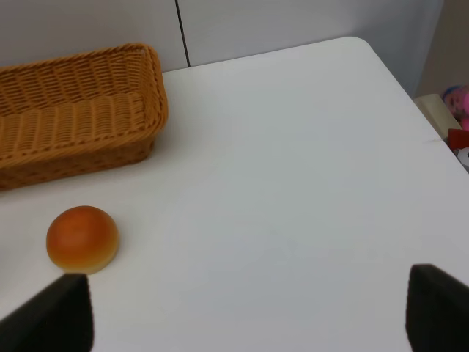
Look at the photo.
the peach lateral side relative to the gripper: left
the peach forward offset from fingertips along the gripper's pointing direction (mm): 265
